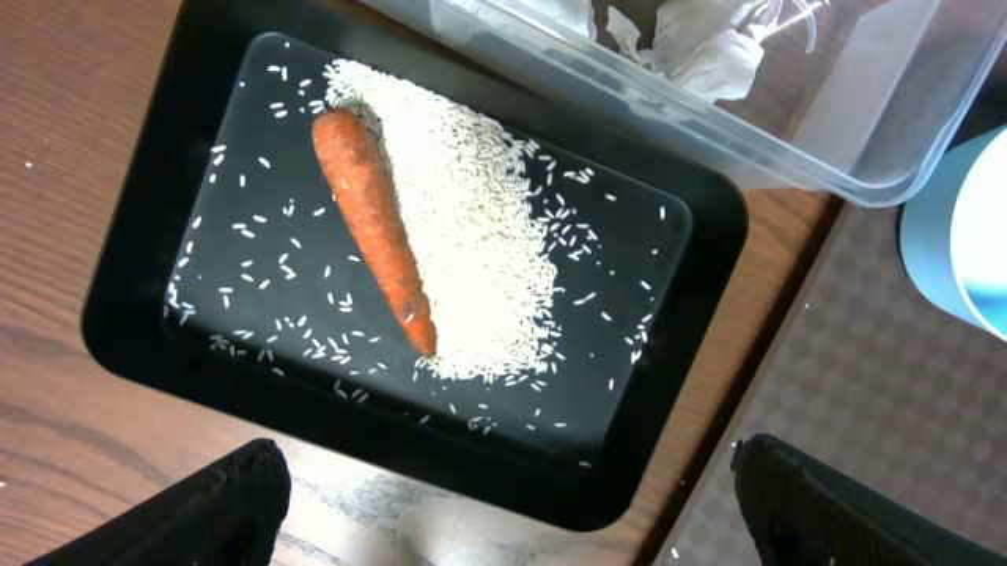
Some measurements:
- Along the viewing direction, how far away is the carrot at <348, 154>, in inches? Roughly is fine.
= 9
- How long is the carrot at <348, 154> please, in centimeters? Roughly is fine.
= 13
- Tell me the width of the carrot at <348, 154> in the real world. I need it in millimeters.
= 24
